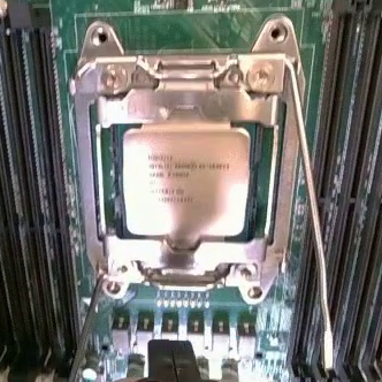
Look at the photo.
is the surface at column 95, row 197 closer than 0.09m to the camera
no
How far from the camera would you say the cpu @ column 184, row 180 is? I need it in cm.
It's roughly 15.7cm from the lens.
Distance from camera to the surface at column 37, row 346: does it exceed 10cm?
yes
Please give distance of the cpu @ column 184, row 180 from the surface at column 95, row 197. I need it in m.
roughly 0.034m
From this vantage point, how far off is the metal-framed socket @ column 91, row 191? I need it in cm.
Estimated at 16.4cm.
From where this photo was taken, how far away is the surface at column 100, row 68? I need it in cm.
Looks like 14.7cm.
